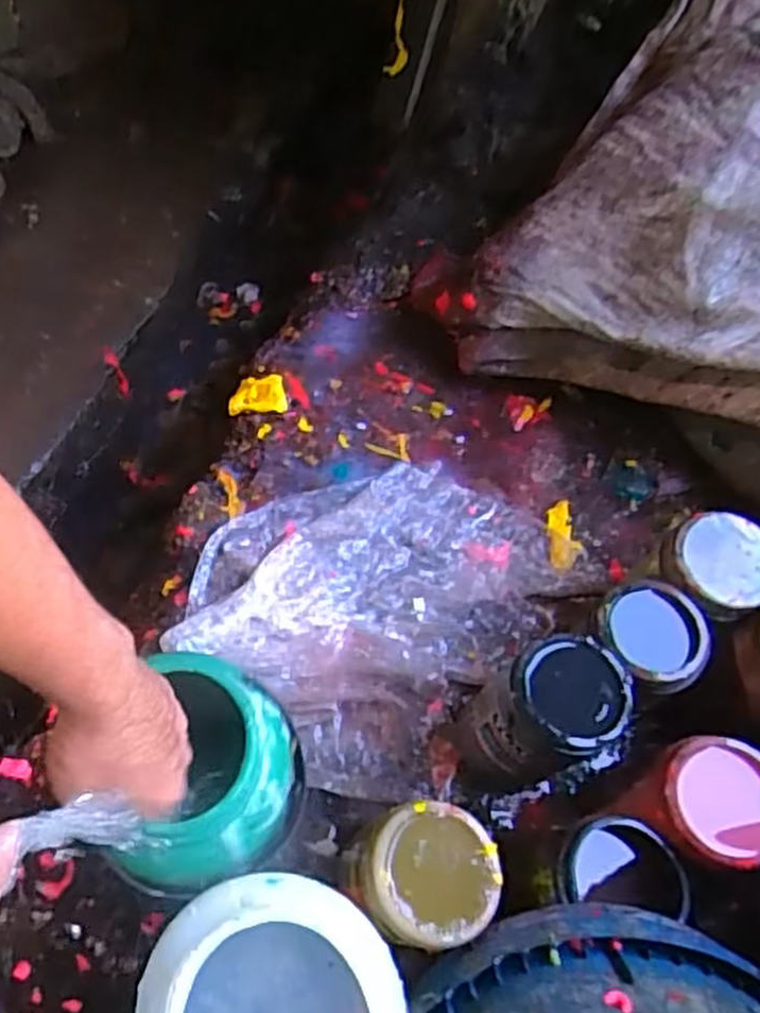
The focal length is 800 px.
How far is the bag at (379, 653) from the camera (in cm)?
80.6
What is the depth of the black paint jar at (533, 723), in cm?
67.5
